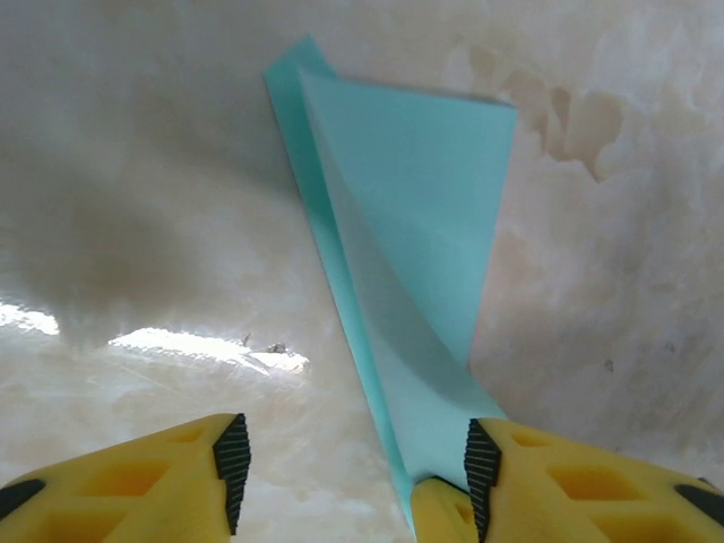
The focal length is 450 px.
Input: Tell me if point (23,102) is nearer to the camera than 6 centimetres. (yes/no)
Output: No
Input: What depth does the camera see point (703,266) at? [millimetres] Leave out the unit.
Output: 229
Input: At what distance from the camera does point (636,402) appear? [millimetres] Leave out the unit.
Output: 255
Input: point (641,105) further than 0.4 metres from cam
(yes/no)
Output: No
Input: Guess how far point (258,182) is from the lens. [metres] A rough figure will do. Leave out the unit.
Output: 0.11
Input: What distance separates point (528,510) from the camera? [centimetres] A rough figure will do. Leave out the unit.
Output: 6
